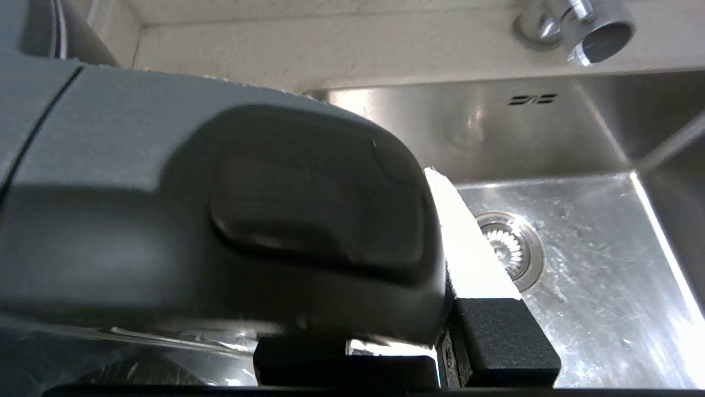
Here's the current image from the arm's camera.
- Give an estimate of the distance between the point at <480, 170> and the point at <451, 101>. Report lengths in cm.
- It's about 16.6 centimeters.
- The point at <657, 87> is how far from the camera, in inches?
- It's roughly 14.7 inches from the lens.
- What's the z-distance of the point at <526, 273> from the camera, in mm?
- Maybe 487 millimeters.
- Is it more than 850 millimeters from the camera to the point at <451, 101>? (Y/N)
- N.
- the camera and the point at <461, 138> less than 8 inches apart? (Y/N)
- N.
